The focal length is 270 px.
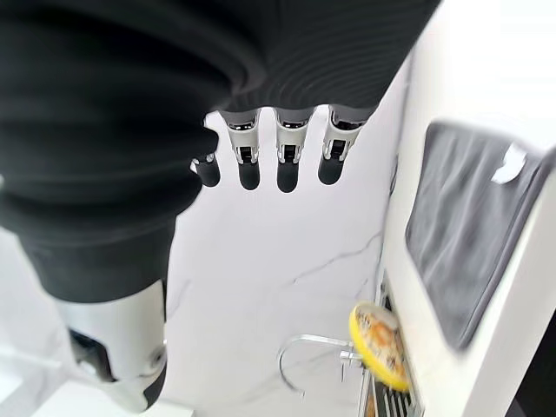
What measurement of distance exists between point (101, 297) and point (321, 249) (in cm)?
83.2

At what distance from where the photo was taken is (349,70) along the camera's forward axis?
73 millimetres

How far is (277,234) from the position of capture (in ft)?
2.888

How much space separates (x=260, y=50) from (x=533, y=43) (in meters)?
0.303

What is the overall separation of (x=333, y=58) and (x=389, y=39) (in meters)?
0.014

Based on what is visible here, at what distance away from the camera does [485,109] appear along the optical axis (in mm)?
304

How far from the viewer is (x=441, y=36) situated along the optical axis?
464 mm

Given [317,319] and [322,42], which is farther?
[317,319]

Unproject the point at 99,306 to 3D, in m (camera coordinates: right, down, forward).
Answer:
(-0.037, 0.018, 0.063)

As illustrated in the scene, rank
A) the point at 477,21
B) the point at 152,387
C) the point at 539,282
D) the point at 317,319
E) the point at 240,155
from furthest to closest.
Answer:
1. the point at 317,319
2. the point at 477,21
3. the point at 539,282
4. the point at 240,155
5. the point at 152,387

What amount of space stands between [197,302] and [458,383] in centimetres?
92.4

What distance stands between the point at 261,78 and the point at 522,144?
279mm

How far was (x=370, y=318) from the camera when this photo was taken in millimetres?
614

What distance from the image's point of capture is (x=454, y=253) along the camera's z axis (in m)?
0.336

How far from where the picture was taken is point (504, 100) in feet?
0.875

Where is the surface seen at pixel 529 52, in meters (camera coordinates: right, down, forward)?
(0.228, -0.148, 0.230)

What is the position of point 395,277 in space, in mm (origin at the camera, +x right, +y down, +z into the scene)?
(311, 125, 651)

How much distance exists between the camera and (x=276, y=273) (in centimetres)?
93.9

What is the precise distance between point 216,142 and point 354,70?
0.136 ft

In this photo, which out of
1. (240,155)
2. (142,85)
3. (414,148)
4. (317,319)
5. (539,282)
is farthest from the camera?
(317,319)

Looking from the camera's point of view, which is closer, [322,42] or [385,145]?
[322,42]

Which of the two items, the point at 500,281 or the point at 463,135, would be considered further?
the point at 463,135

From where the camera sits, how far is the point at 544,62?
0.693 ft
